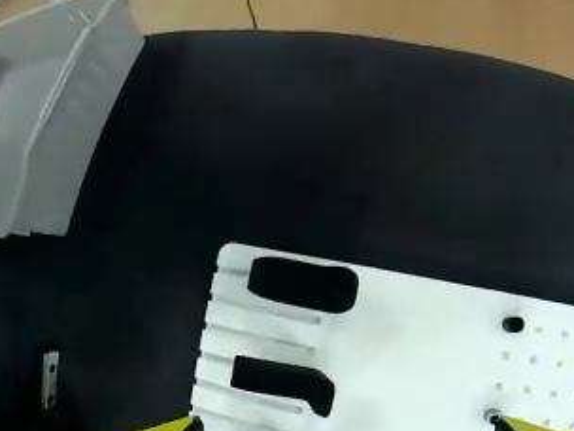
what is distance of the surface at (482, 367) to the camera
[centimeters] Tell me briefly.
Maybe 21.0 cm.
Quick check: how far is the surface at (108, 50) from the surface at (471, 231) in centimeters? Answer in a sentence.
I get 34.7 cm.
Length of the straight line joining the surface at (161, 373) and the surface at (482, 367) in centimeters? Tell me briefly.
Around 22.6 cm, point to point.
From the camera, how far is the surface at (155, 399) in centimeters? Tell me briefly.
Maybe 26.8 cm.
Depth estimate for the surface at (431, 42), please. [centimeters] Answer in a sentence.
It's about 115.3 cm away.
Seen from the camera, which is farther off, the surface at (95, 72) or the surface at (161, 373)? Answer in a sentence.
I'd go with the surface at (95, 72).
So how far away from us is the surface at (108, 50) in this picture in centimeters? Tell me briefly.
Somewhere near 32.8 cm.
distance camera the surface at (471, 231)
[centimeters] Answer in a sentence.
That's 24.2 cm.
